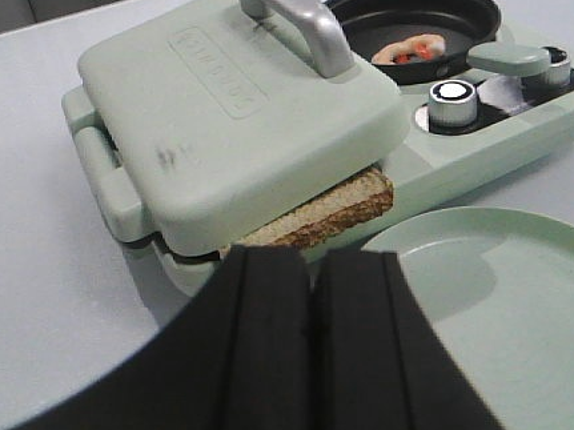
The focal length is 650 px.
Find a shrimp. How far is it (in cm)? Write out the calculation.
Location: (428, 45)
Edge pixels: (375, 54), (443, 44)
Apparent span = sqrt((443 - 375)^2 + (54 - 44)^2) = 69 px
Real span ≈ 5.8 cm
Distance = focal length * real span / apparent span = 650 * 5.8 / 69 = 54.6 cm
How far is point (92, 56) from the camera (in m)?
0.512
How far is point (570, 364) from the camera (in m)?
0.352
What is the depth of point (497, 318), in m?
0.381
